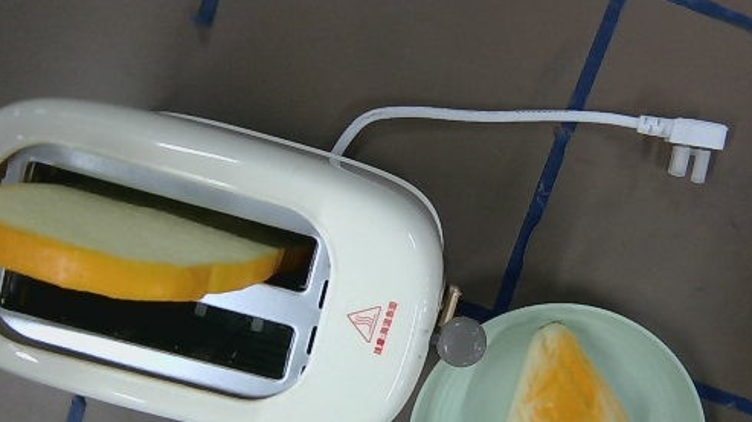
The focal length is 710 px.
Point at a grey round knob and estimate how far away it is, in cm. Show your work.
Location: (462, 342)
Edge pixels: (461, 317), (461, 366)
Apparent size = 366 − 317 = 49 px
True size ≈ 2.4 cm
Depth = focal length × true size / apparent size = 710 × 2.4 / 49 = 34.8 cm
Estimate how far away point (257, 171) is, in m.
0.305
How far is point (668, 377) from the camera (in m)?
0.468
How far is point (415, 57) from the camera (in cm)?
45.3
